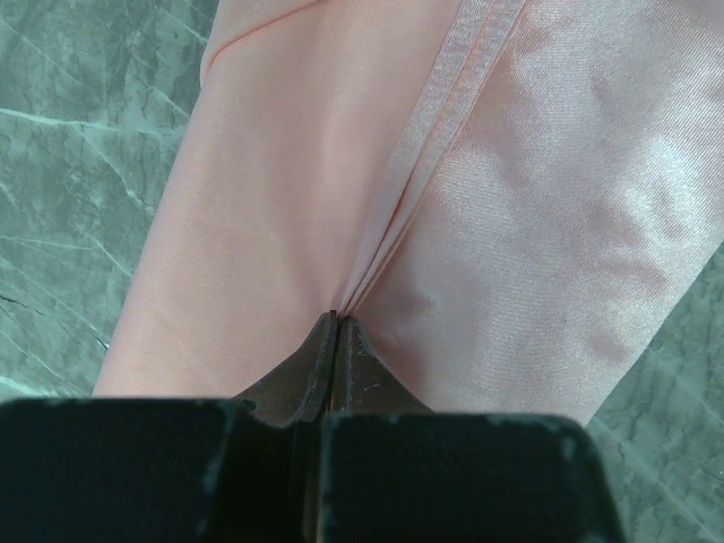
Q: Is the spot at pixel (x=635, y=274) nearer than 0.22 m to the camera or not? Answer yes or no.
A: Yes.
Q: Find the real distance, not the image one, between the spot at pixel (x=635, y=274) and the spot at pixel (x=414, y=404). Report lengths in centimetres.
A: Looks like 9 cm.
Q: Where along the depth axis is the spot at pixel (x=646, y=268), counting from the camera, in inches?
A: Somewhere near 5 in.
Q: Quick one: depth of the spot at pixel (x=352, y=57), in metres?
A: It's roughly 0.13 m from the lens.
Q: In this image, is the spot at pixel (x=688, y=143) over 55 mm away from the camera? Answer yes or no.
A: Yes.
